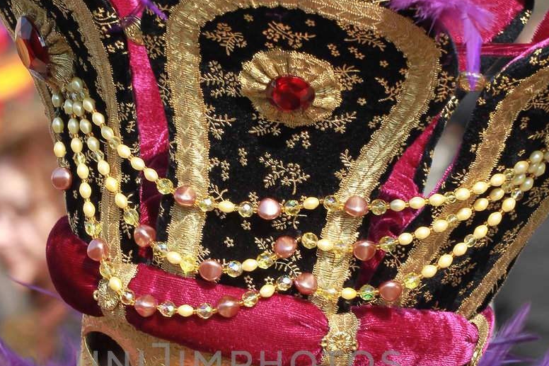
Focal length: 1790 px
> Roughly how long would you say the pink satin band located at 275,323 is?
289 mm
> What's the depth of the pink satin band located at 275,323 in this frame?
1186 mm
